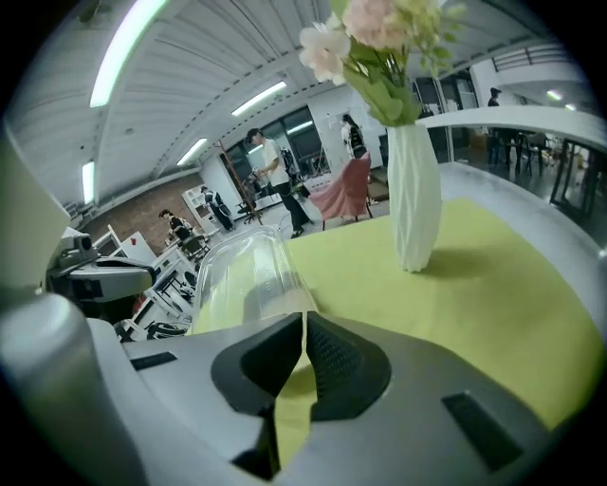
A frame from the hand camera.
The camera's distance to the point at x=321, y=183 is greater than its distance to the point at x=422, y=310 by 406 cm.
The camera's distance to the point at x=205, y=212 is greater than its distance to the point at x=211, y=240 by 110 cm.
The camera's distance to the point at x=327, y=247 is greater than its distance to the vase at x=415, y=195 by 23 cm.
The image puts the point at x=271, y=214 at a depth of 400 cm.
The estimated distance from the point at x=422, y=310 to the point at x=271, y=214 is 408 cm.
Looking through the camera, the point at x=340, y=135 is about 315 cm away.
